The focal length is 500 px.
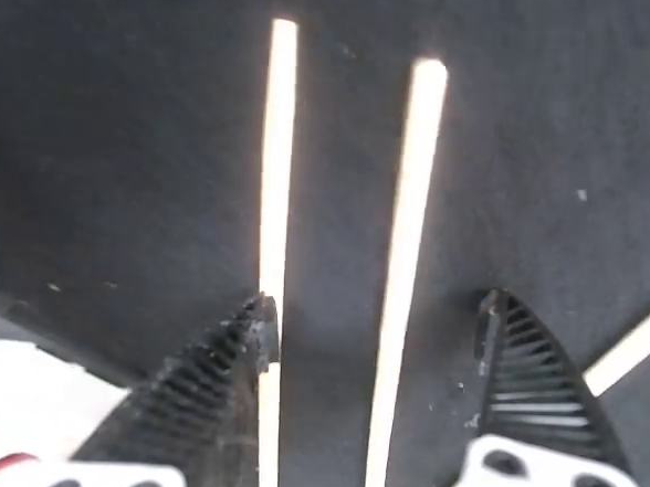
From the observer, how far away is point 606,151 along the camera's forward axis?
0.10 metres

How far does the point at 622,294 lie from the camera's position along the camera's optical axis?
123 millimetres

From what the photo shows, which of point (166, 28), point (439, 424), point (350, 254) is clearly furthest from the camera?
point (439, 424)

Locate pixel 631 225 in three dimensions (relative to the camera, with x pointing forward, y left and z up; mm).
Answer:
(113, -68, 4)

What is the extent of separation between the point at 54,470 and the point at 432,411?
0.10 meters

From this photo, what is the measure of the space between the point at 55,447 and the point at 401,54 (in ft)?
0.53

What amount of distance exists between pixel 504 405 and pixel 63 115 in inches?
4.27

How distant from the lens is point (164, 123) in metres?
0.11

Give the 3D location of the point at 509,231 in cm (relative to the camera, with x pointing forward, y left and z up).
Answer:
(11.6, -4.2, 0.3)

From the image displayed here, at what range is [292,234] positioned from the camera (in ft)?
0.40

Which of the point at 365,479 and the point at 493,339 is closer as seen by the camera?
the point at 493,339

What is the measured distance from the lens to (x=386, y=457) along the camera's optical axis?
0.526ft

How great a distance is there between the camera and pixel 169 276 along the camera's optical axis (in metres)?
0.13

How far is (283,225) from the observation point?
0.12m

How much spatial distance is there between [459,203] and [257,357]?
58 millimetres

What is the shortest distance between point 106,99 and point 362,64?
5.6 centimetres

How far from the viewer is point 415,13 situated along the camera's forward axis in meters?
0.09

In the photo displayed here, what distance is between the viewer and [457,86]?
0.329ft

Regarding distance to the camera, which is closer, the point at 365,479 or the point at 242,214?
the point at 242,214

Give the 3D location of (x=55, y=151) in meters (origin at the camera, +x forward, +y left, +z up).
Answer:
(0.116, 0.063, 0.021)

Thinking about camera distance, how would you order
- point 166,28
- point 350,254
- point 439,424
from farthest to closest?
point 439,424, point 350,254, point 166,28

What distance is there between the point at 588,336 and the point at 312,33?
101 mm

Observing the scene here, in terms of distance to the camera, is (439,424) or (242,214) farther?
(439,424)
